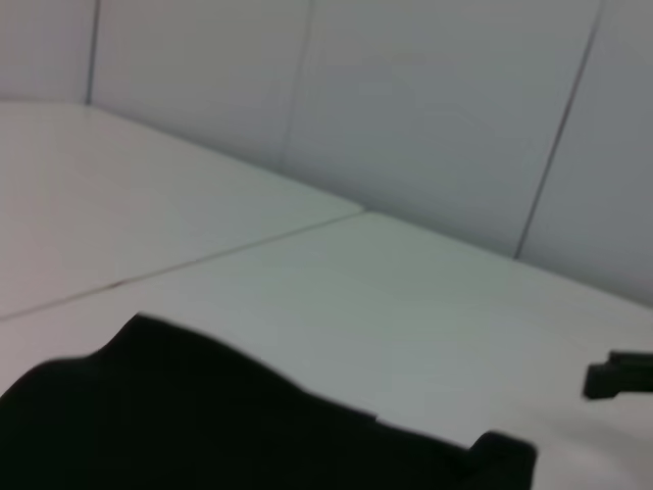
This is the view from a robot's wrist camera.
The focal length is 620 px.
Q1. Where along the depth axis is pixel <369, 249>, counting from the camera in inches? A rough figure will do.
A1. 28

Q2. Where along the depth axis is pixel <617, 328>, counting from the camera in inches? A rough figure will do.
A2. 25

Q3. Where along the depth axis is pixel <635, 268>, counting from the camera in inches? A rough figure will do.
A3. 30

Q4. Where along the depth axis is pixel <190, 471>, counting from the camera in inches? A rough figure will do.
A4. 12

